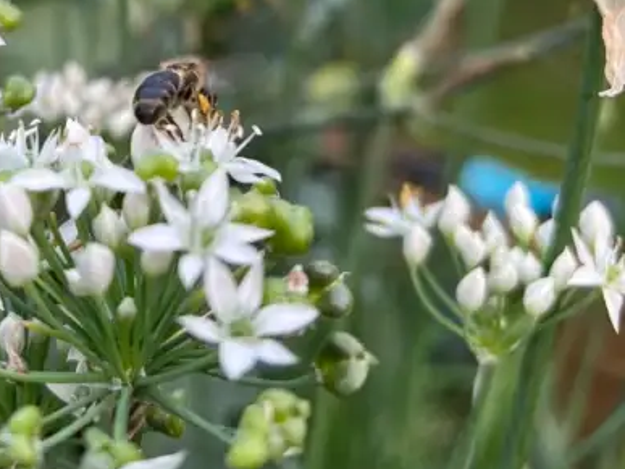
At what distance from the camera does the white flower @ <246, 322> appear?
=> 24.4 cm.
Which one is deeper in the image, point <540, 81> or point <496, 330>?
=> Point <540, 81>.
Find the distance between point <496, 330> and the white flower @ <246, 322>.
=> 4.3 cm.
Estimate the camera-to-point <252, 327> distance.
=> 24.4 cm.
